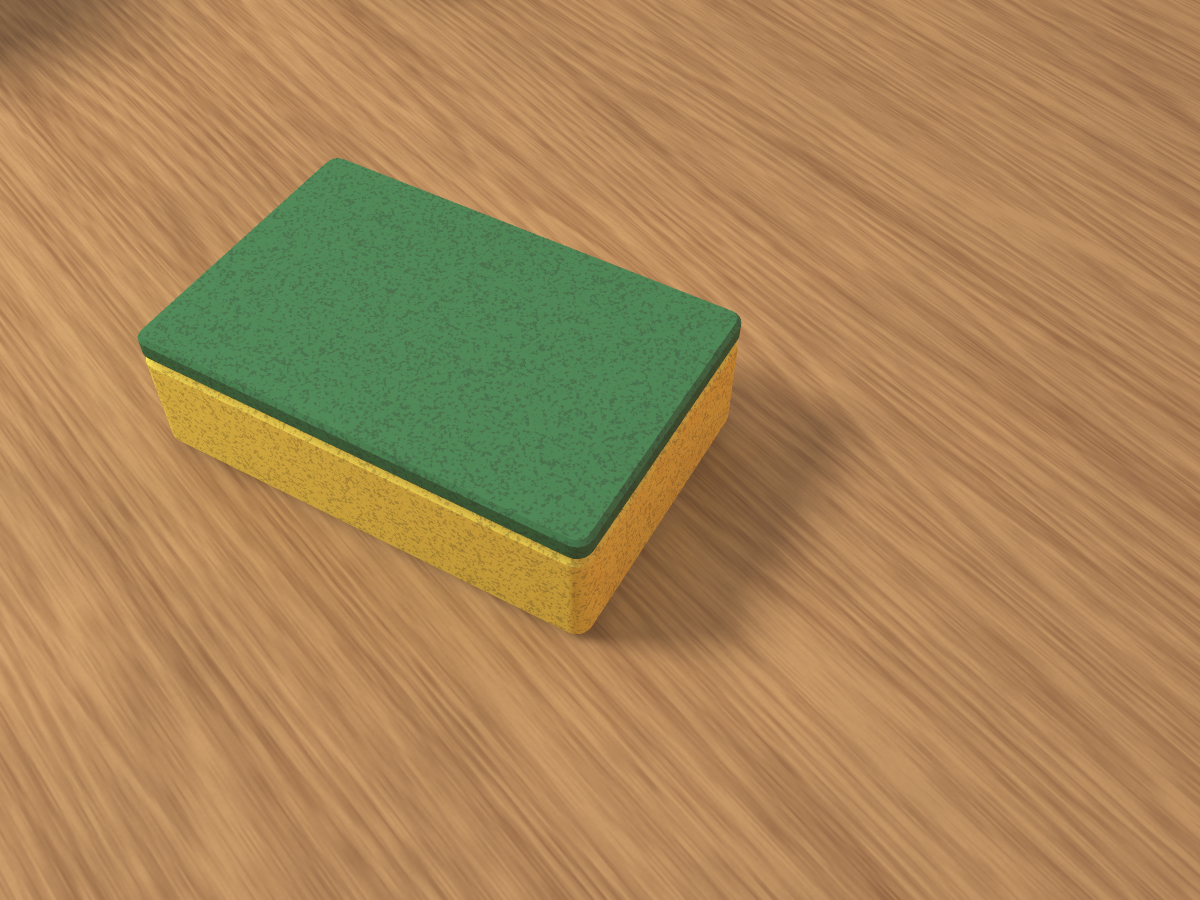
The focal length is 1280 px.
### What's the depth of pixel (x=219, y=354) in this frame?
About 27.8 centimeters from the camera.

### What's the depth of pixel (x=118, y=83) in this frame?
About 39.8 centimeters from the camera.

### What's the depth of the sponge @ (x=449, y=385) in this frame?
About 27.3 centimeters from the camera.

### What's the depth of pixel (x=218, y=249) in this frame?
About 35.1 centimeters from the camera.

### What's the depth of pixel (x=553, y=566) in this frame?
About 25.7 centimeters from the camera.

